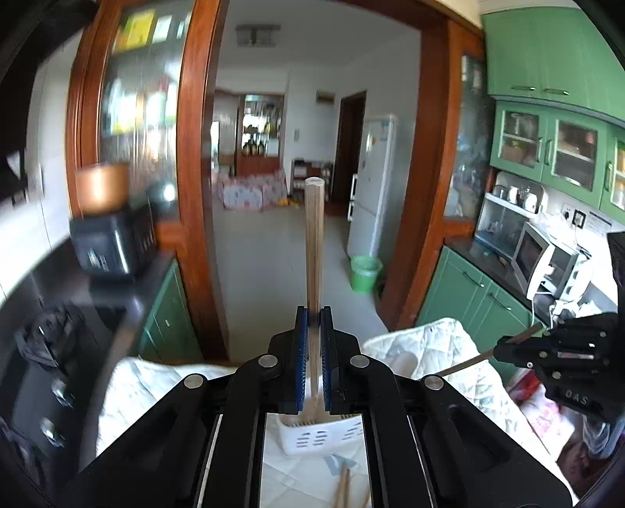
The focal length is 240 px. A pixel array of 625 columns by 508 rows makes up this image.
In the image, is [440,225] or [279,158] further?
[279,158]

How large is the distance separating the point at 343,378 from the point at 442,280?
139.6cm

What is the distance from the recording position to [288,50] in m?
3.065

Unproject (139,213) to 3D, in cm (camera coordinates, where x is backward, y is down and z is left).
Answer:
(-61.7, -12.6, 56.2)

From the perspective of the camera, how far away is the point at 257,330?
1.552m

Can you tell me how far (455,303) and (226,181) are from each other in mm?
3875

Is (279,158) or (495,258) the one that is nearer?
(495,258)

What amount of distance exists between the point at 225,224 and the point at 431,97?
9.569 feet

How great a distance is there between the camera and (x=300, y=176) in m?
4.202

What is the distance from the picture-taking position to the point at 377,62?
2.434 meters

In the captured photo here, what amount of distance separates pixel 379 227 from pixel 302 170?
2640mm

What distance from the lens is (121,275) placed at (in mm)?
583

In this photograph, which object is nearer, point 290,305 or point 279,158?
point 290,305

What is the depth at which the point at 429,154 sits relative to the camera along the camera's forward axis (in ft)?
3.652

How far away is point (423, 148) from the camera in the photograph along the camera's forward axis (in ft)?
3.764

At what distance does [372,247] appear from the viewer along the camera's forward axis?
206.6cm

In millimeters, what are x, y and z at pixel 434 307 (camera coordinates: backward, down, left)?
(-1329, 335, -734)
